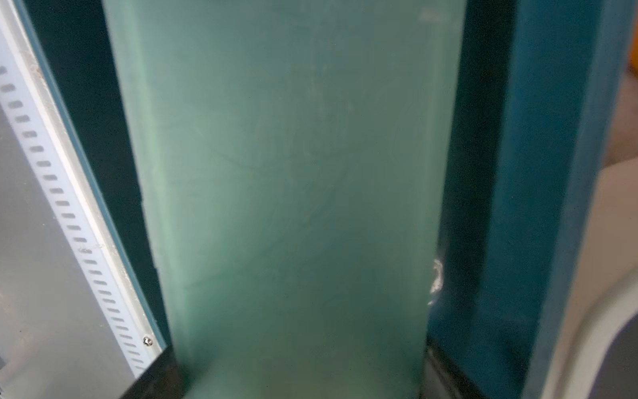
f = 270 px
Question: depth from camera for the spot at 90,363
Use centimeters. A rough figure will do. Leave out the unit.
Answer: 33

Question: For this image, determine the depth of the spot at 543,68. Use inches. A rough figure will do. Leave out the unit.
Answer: 3

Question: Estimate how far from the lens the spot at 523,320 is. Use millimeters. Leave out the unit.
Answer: 92

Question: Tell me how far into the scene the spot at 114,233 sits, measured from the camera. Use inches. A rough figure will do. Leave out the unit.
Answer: 5

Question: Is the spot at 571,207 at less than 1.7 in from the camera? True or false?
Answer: false

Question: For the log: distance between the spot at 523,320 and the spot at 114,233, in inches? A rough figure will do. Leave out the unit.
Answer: 6

